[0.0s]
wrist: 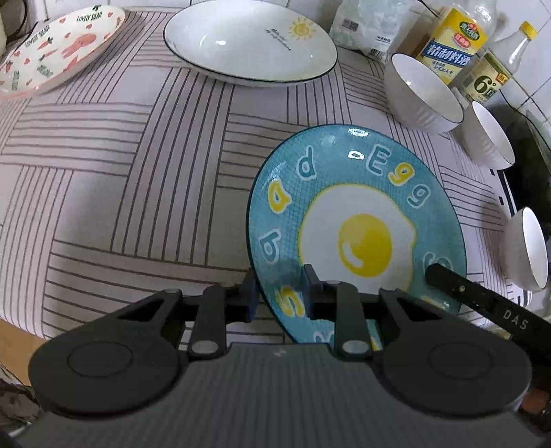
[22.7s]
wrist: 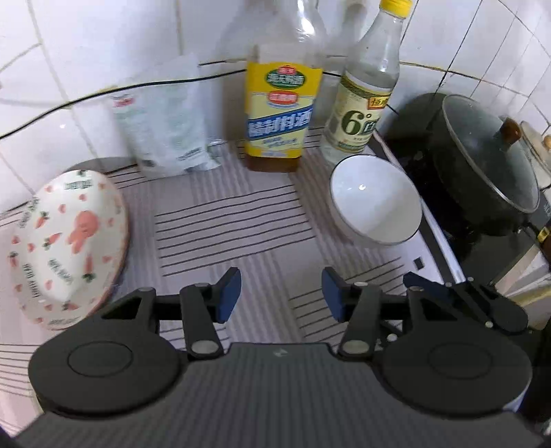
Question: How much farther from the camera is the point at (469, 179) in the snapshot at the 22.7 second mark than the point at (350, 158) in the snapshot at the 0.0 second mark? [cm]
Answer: 7.4 cm.

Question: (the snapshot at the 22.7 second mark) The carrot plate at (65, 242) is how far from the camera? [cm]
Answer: Roughly 24.7 cm.

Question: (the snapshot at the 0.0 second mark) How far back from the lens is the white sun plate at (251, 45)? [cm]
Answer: Roughly 27.1 cm.

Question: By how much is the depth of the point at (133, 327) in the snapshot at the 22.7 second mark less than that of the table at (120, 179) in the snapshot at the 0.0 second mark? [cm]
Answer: 11.6 cm.

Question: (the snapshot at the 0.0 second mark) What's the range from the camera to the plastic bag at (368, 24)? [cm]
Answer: Roughly 27.0 cm.

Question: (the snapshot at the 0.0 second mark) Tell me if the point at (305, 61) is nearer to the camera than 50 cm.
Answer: Yep.

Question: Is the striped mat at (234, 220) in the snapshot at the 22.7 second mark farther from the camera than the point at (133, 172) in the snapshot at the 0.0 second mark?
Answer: Yep.

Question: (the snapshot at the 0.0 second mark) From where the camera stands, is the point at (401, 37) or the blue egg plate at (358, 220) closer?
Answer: The blue egg plate at (358, 220).

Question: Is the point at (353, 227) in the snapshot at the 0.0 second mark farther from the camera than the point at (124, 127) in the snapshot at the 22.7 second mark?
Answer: Nope.

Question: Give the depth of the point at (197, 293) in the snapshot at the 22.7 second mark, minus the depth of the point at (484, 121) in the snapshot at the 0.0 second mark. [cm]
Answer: -22.3 cm.

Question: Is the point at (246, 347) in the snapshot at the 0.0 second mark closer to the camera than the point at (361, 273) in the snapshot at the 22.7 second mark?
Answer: Yep.

